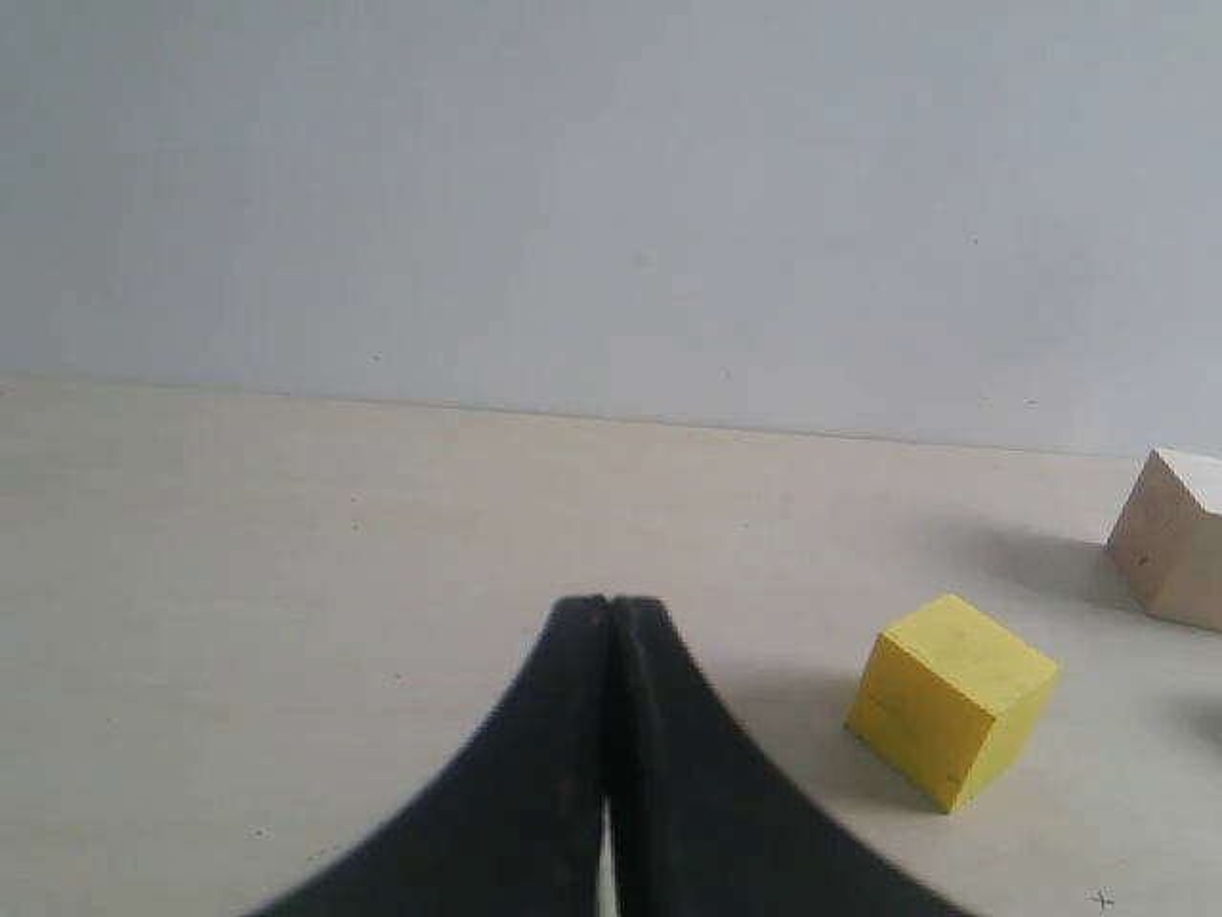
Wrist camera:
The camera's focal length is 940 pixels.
Could you tell me the width of the yellow cube at [951, 700]?
1: 3.5 in
2: 1.7 in
Answer: 1: 3.5 in
Tell me which of the yellow cube at [951, 700] and the large wood cube at [1175, 535] sits nearer to the lens.
1: the yellow cube
2: the large wood cube
Answer: 1: the yellow cube
